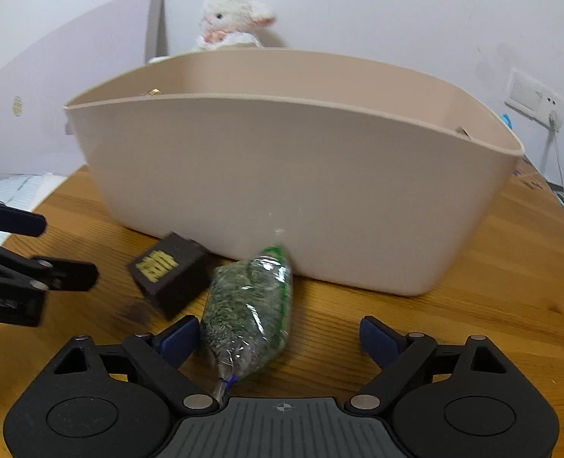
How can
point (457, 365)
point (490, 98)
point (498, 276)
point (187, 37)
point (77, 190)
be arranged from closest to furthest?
point (457, 365)
point (498, 276)
point (77, 190)
point (490, 98)
point (187, 37)

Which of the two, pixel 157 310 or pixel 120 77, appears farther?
pixel 120 77

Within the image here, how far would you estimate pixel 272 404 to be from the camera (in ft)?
0.178

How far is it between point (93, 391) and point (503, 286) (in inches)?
10.59

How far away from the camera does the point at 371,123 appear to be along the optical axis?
0.094 metres

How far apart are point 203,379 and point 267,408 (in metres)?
0.096

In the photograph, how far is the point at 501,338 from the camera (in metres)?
0.146

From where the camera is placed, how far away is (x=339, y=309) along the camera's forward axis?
0.555ft

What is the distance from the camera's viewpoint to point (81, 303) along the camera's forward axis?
0.164 meters

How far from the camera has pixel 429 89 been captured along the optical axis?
228mm

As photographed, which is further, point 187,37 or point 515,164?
point 187,37

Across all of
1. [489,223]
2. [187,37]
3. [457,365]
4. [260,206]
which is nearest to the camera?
[457,365]

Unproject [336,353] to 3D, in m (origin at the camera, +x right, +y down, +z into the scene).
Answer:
(0.031, 0.070, 0.147)

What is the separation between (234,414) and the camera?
0.050 meters

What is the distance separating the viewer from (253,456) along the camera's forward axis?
0.038 metres

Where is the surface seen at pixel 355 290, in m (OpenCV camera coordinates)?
(0.049, 0.040, 0.179)

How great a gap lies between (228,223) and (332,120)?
0.278 ft

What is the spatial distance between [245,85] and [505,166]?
0.275 meters

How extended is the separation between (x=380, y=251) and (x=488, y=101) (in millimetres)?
568

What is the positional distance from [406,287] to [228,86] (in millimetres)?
277

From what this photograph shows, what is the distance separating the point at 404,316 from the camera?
0.165m

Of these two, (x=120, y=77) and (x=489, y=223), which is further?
(x=489, y=223)

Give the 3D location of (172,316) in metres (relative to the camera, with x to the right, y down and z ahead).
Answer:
(-0.067, 0.052, 0.157)
